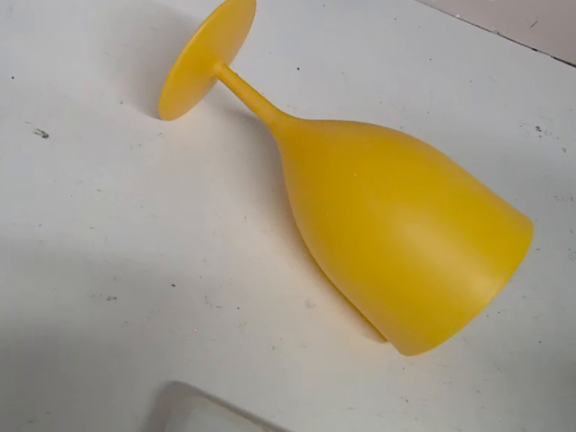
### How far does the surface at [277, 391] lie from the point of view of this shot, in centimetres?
Its depth is about 24 cm.

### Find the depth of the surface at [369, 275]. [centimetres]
Roughly 24 cm.

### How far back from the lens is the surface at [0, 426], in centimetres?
That's 17 cm.

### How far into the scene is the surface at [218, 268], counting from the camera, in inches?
I'd say 10 in.

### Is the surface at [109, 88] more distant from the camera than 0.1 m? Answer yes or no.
Yes.

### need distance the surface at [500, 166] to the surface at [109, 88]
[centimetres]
Around 30 cm, point to point.

